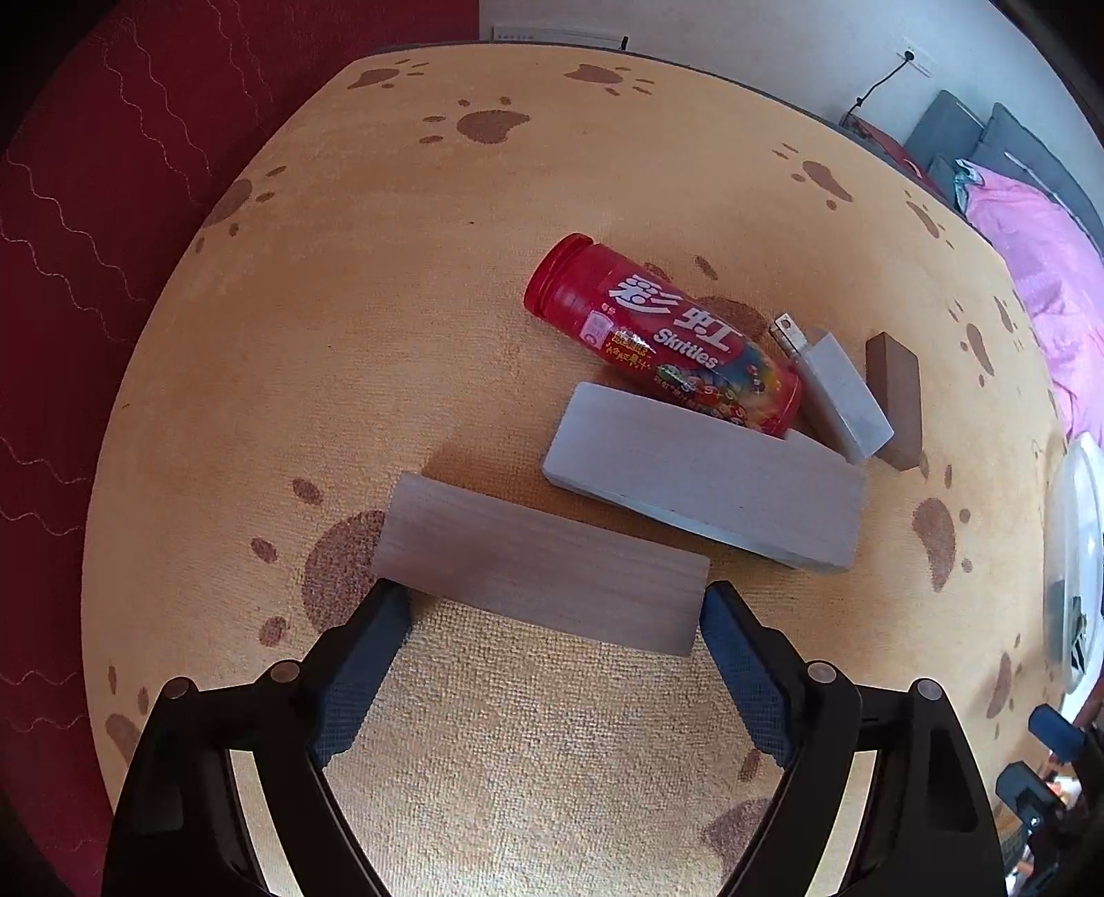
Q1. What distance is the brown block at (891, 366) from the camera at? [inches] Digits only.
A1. 5.5

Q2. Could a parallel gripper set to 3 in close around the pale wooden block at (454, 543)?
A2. Yes

